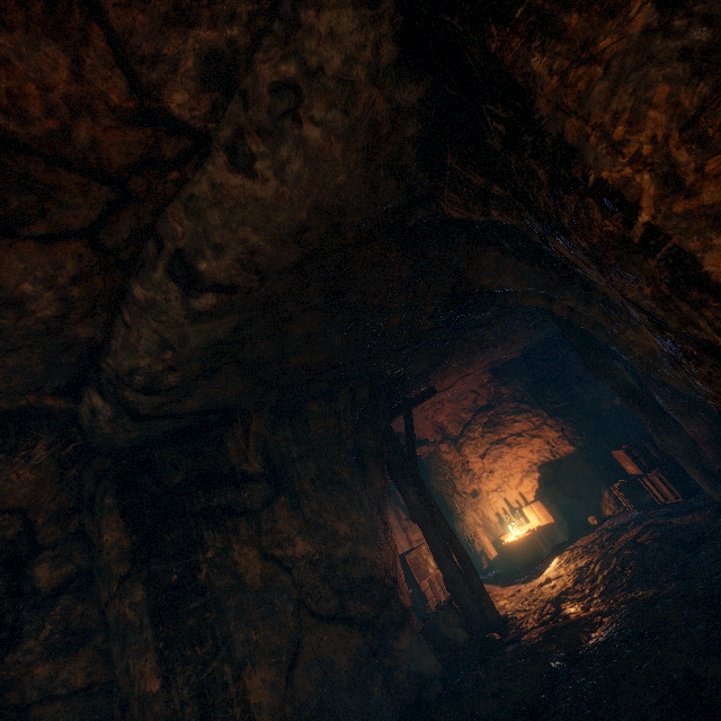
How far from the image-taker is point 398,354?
624 cm

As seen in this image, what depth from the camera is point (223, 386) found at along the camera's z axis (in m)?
4.60

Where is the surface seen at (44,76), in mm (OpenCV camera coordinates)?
(-1964, -1768, 2240)

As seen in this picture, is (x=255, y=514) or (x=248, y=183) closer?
(x=248, y=183)

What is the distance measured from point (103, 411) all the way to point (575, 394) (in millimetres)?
10556

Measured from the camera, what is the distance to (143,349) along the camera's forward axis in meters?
3.88

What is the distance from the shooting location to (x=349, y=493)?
644 centimetres

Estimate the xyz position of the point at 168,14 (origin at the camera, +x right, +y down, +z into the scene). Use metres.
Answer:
(-1.19, -2.15, 2.24)

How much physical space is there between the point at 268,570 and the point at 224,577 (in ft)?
2.12

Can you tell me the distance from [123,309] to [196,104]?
2.20 metres

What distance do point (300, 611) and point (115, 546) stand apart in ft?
8.06

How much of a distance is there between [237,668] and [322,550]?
1.88 m

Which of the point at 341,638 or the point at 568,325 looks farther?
the point at 568,325

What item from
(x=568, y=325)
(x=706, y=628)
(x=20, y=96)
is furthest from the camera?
(x=568, y=325)

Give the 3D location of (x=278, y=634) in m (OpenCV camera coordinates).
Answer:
(-1.00, 3.35, 4.41)

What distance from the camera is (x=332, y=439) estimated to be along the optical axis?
6.60 m

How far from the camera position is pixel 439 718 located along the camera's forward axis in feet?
14.2

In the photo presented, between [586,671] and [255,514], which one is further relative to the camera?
[255,514]

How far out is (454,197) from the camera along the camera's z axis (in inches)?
125

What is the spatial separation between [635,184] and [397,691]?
694 centimetres

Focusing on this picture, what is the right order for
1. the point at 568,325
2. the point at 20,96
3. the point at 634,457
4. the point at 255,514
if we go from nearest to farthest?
the point at 20,96
the point at 255,514
the point at 568,325
the point at 634,457

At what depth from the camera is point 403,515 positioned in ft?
41.8

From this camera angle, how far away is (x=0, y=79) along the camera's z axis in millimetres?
2188
